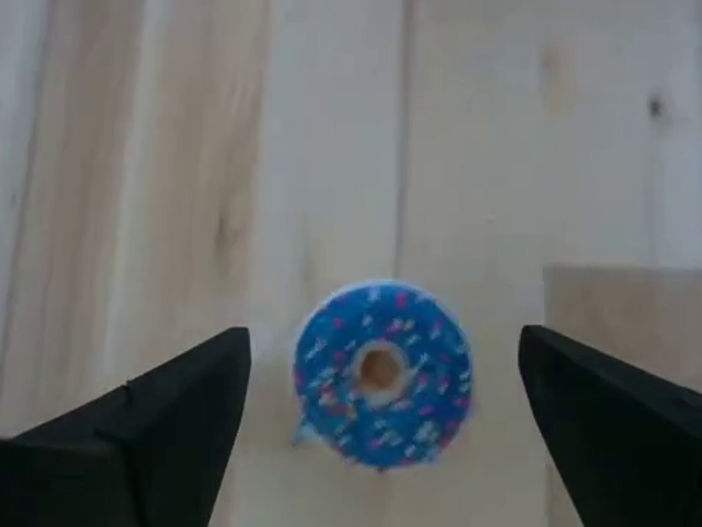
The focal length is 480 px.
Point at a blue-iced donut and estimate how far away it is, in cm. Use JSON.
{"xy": [389, 425], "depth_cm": 11.8}
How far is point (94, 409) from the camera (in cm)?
6.7
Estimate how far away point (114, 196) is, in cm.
15.0
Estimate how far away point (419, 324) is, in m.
0.120
